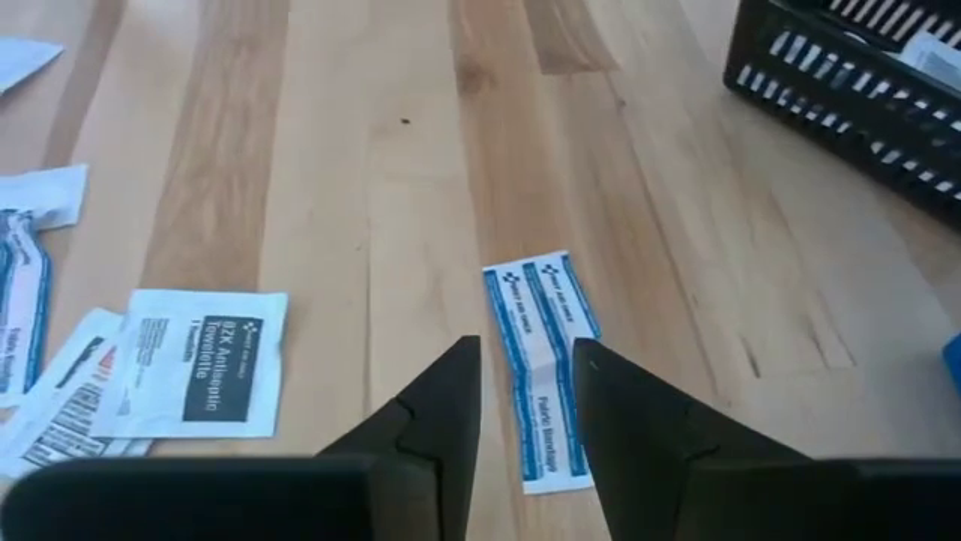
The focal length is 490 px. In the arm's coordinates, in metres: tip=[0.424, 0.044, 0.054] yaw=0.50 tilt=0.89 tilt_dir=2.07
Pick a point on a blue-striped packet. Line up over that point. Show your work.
Blue-striped packet: at (544, 368)
Where the gripper would land: (515, 419)
Offset right in the image ~ 0.010 m
Offset up in the image ~ 0.017 m
Image right, in the arm's axes = (cos(yaw), sin(yaw)) = (cos(0.50), sin(0.50)) = (0.878, 0.479)
Image up, in the arm's axes = (-sin(yaw), cos(yaw)) = (-0.479, 0.878)
Move = offset right * image right + offset up * image up = 0.010 * (0.878, 0.479) + 0.017 * (-0.479, 0.878) = (0.001, 0.020) m
Target = tip + move = (0.424, 0.044) + (0.001, 0.020) = (0.425, 0.064) m
Distance to move = sqrt(0.001**2 + 0.020**2) = 0.02002 m
Already lined up (within 0.02 m)? 0.02002 >= 0.02, so no
